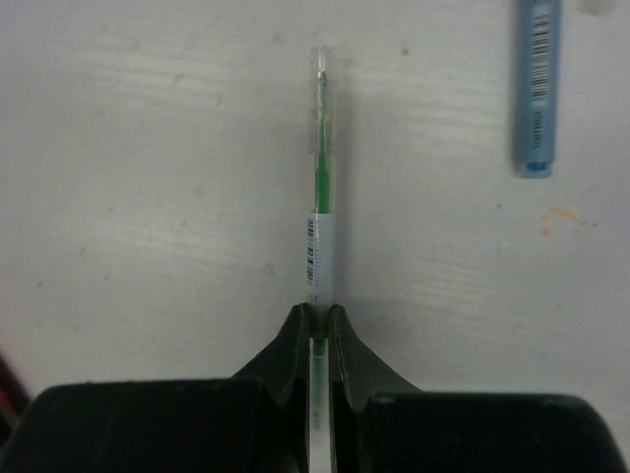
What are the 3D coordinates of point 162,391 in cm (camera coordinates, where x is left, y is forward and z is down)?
(1.6, 3.8, 1.5)

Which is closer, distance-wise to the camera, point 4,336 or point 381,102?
point 381,102

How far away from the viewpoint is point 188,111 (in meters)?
0.141

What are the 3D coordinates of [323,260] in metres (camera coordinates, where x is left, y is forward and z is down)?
(0.000, 0.139, 0.006)

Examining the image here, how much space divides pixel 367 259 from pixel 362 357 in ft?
0.201

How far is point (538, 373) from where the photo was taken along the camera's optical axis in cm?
15.7

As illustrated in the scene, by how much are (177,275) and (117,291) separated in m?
0.028

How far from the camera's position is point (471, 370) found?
6.25 inches

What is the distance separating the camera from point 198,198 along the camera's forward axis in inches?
5.87

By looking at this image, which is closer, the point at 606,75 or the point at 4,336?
the point at 606,75

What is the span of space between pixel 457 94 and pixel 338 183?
0.168ft

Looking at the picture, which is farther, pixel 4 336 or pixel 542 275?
pixel 4 336

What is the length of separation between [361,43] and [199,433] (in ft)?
0.425

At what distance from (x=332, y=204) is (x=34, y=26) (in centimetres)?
12.4

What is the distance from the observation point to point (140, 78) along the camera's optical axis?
0.139 metres

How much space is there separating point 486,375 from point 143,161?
16.2cm

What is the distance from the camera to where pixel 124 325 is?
0.166 meters

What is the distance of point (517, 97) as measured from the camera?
0.429 ft

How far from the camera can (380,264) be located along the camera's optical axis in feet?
0.492

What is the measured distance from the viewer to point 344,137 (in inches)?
5.47

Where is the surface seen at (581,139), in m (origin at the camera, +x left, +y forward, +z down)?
(-0.090, 0.133, -0.036)
